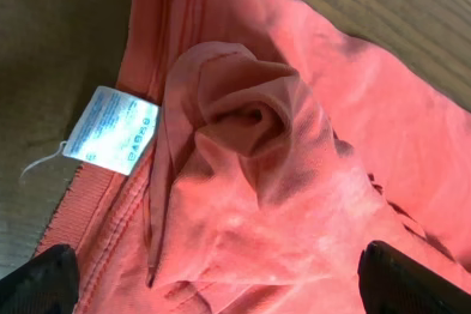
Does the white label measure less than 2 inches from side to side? yes
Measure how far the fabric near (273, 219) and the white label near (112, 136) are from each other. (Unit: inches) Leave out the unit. 2.9
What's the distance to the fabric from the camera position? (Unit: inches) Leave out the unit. 6.2
